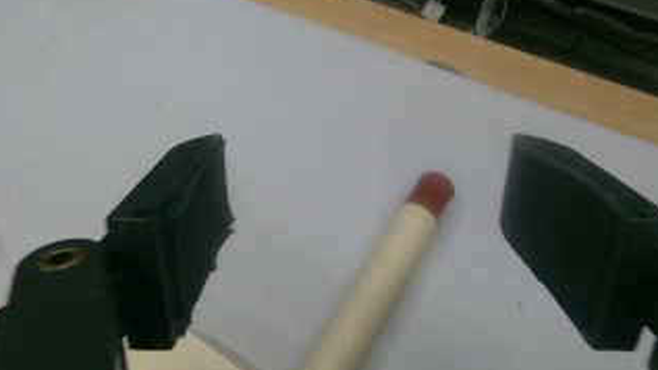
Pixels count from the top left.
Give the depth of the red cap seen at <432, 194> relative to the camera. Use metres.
0.243
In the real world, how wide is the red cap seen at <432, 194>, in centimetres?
1.8
